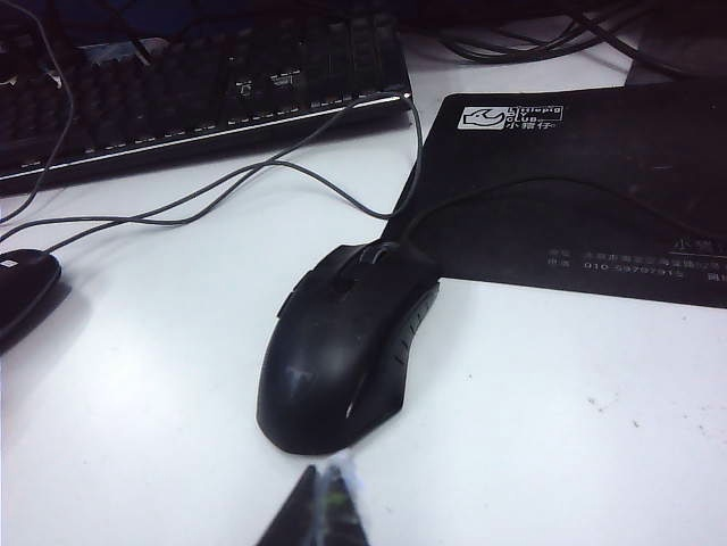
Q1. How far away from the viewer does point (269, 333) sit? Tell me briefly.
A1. It's 26.8 cm away.

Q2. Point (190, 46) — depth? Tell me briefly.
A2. Roughly 45.7 cm.

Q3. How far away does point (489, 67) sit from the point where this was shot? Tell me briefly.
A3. Its depth is about 45.1 cm.

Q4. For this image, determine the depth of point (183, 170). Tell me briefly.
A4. Roughly 40.4 cm.

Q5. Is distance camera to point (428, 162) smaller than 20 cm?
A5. No

